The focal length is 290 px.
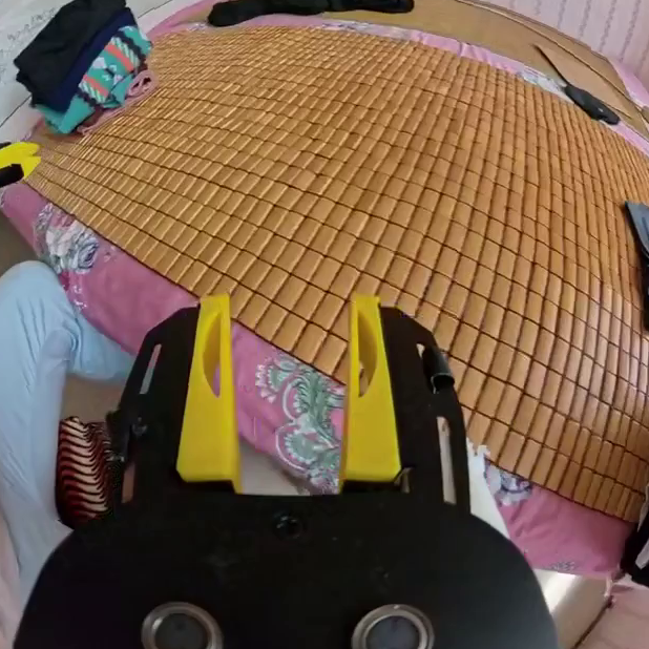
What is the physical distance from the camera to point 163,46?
0.59 metres

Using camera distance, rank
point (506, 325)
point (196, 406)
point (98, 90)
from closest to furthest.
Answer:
point (196, 406) → point (506, 325) → point (98, 90)

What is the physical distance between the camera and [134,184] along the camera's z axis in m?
0.36

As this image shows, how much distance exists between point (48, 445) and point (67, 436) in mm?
33

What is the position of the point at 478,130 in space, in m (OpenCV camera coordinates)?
(0.249, -0.288, 0.362)

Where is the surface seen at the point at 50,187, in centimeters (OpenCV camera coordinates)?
(-55.4, -27.1, 38.6)

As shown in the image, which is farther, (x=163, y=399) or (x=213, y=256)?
(x=213, y=256)

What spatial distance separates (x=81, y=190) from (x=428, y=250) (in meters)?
0.56

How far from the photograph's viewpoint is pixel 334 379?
26.5 centimetres

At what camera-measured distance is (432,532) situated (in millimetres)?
48

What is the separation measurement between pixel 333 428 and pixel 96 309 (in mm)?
340

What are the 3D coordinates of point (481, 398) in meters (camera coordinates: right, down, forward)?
(0.146, 0.070, 0.252)

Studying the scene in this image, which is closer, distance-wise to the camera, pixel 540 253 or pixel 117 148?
pixel 540 253

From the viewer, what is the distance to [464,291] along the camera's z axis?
284 mm

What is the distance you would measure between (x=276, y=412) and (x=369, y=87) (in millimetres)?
521

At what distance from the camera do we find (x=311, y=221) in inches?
12.44

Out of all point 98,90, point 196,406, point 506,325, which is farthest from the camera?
point 98,90

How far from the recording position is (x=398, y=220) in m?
0.31

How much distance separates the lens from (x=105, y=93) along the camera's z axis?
379mm

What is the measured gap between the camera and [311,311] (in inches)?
11.16

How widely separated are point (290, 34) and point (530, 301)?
0.81m

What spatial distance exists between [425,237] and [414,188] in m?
0.07
